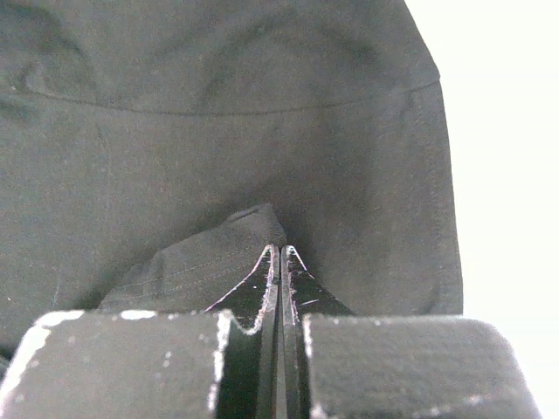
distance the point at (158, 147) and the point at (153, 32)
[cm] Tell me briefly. The straight-line distance between the point at (158, 147) and the point at (153, 32) is 5.7cm.
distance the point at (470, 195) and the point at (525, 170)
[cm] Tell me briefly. The straight-line distance between the point at (470, 195) and the point at (525, 170) is 2.4cm.
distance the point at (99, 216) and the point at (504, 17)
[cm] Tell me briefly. The straight-line distance between the point at (99, 216) and the point at (504, 17) is 22.5cm.
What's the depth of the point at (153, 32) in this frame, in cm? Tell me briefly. Looking through the camera, the point at (153, 32) is about 16.9cm away.
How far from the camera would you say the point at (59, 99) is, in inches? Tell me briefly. Relative to the camera, the point at (59, 99) sits at a depth of 7.4in.
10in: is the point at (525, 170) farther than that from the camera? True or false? false
